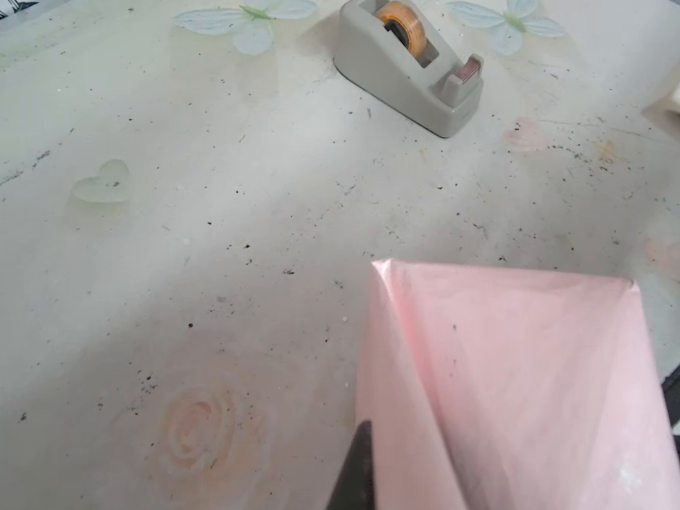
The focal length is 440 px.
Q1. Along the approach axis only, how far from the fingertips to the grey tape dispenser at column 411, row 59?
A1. roughly 26.6 centimeters

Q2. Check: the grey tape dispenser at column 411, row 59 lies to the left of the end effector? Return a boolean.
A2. false

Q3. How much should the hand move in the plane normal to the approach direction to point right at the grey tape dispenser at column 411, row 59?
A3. 1.4 centimeters right and 3.0 centimeters up

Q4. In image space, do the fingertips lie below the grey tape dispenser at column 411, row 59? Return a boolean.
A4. true

